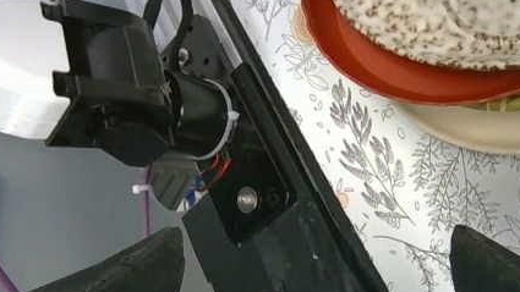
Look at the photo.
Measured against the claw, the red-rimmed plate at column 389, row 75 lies right.
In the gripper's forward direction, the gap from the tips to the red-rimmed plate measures 132 millimeters.
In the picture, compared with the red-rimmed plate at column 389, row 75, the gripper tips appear lower.
